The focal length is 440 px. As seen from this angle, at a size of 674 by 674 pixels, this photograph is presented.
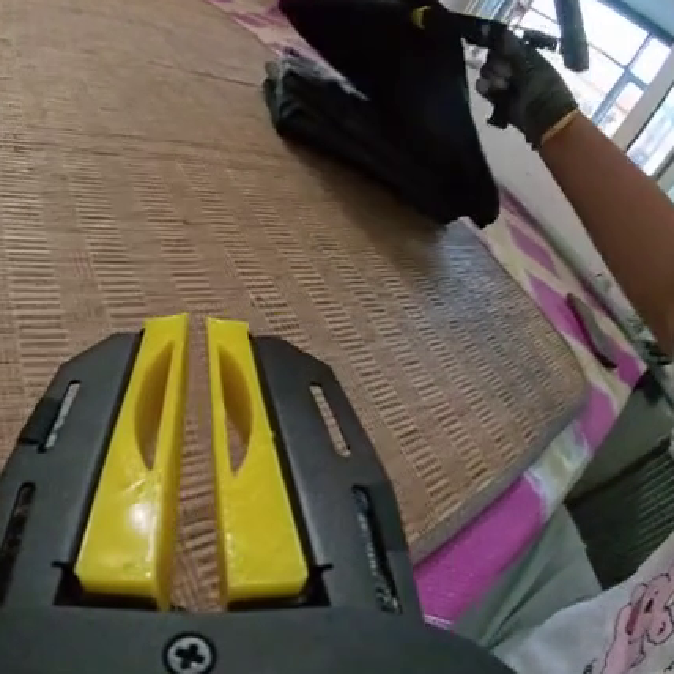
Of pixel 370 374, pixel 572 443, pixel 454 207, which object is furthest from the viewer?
pixel 454 207

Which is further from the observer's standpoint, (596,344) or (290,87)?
(596,344)

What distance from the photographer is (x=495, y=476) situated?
45.5 centimetres

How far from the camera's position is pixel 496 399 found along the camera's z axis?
553 mm

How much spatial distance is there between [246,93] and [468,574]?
0.872 metres

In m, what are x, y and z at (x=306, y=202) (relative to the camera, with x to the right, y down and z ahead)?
(-0.038, -0.184, 0.599)

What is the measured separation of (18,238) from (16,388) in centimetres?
14.5

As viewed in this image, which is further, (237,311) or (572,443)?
(572,443)

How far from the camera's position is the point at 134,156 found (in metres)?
0.454

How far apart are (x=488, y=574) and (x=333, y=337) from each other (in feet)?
0.879

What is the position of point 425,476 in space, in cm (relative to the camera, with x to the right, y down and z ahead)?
(8.3, 12.2, 39.3)

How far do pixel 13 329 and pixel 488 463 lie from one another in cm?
45.9

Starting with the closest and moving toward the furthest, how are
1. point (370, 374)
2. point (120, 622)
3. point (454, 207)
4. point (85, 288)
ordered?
point (120, 622)
point (85, 288)
point (370, 374)
point (454, 207)

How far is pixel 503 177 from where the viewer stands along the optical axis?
61.86 inches

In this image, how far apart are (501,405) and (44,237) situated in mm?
536

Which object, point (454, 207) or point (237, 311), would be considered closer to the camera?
point (237, 311)

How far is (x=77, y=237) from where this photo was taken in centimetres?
33.3

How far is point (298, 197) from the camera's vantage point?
1.962ft

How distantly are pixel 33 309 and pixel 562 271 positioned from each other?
1360 millimetres

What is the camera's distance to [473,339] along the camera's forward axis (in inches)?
24.25

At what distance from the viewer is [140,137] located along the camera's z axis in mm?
490

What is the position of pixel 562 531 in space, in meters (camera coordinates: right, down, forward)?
(0.439, 0.353, 0.761)

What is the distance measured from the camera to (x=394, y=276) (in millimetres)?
598
